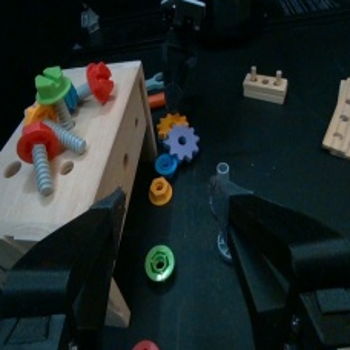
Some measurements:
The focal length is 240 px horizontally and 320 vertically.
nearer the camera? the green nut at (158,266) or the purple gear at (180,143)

the green nut

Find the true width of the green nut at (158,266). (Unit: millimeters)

approximately 34 mm

